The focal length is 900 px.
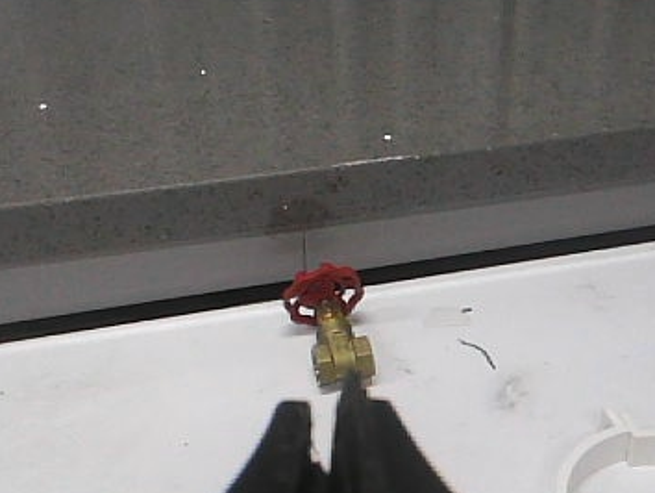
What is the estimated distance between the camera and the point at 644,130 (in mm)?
603

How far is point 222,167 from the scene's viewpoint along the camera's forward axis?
0.577m

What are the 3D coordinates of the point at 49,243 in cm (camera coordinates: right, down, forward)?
(-17.1, -0.2, 56.2)

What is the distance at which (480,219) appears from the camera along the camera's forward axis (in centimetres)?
62.6

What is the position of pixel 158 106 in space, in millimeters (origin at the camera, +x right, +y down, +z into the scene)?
(-124, -102, 668)

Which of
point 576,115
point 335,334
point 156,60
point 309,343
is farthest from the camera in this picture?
point 156,60

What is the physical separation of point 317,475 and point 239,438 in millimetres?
398

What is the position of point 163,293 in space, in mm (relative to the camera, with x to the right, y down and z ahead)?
(-109, 32, 606)

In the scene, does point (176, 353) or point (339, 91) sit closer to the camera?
point (176, 353)

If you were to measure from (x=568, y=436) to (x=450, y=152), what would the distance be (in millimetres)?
194

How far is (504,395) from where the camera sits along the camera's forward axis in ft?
1.716

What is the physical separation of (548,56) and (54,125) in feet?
1.253

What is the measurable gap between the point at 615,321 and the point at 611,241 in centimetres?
9.4

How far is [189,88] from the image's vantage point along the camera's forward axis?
69.8cm

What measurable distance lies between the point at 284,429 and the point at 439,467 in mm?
380

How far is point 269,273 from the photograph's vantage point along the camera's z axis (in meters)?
0.615

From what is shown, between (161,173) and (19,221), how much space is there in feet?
0.294

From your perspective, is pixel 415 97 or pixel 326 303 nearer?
pixel 326 303

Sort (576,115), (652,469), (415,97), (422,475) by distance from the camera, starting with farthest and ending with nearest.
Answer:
(415,97)
(576,115)
(652,469)
(422,475)

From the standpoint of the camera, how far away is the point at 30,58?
772 millimetres

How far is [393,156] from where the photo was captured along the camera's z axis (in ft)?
1.900

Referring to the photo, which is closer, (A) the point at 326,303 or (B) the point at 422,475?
(B) the point at 422,475

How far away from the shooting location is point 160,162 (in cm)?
58.9
